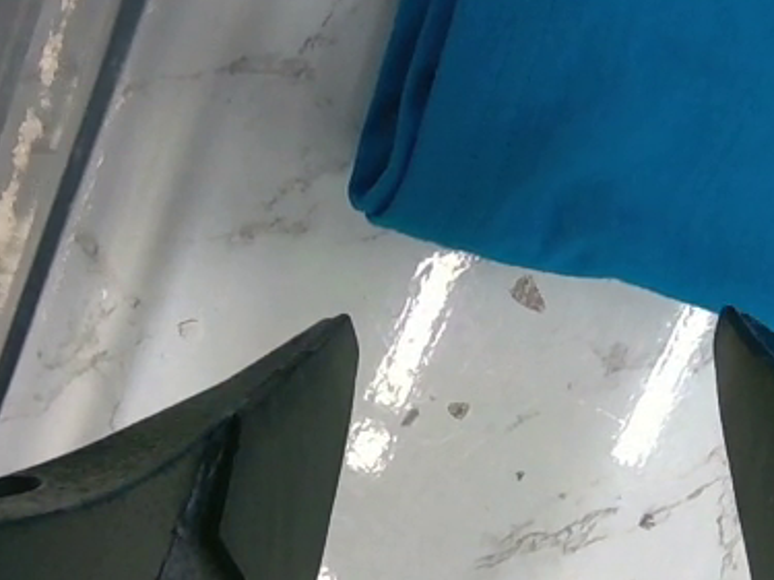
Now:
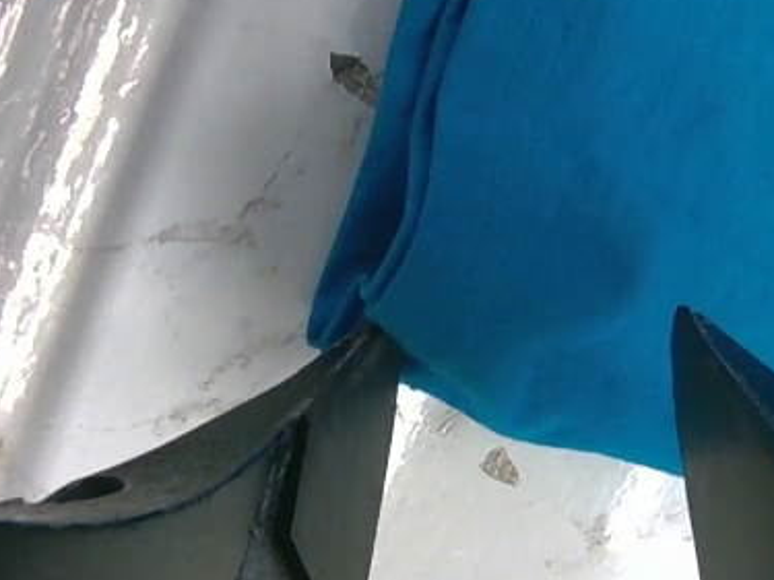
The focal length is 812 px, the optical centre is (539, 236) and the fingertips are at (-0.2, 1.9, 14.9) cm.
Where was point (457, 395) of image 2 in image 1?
[478, 244]
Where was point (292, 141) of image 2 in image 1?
out of view
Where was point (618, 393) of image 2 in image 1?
[634, 222]
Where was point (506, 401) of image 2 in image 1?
[528, 238]
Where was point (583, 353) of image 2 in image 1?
[599, 185]
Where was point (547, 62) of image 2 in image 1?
out of view
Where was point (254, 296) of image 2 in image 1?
[312, 126]
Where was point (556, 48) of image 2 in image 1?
out of view
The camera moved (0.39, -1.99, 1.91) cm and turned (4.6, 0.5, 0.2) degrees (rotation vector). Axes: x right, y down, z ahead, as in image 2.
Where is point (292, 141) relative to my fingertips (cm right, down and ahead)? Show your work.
In image 1: out of view, so can't triangulate
Estimated depth: about 14.1 cm
Right of the camera = (x - centre x) * depth / focal length = (292 - 539) * 14.1 / 812 = -4.3 cm
Down from the camera = (y - centre y) * depth / focal length = (141 - 236) * 14.1 / 812 = -1.6 cm
Offset = (right, down, depth) - fingertips = (-4.3, -1.6, 14.1) - (-0.2, 1.9, 14.9) = (-4.1, -3.5, -0.8) cm
Between the fingers? no
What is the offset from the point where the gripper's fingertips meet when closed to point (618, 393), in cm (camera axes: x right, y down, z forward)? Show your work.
In image 1: (634, 222)
Lens distortion: small
Corrected for the turn = (634, 222) rotated by (-4.6, -0.5, -0.2) degrees = (627, 287)
Parallax in y = 287 - 393 = -106 px
Pixels from centre = 287 - 236 = 51 px
Depth = (focal length * move down - pixels from centre * move ahead) / parallax = (812 * (-1.99) - 51 * 1.91) / (-106) = (-1615.88 - 97.41) / (-106) = -1713.29 / (-106) = 16.2 cm
Right of the camera = (x - centre x) * depth / focal length = (618 - 539) * 16.2 / 812 = 1.6 cm
Down from the camera = (y - centre y) * depth / focal length = (393 - 236) * 16.2 / 812 = 3.1 cm
Offset = (right, down, depth) - fingertips = (1.6, 3.1, 16.2) - (-0.2, 1.9, 14.9) = (1.8, 1.2, 1.3) cm
Between the fingers? maybe
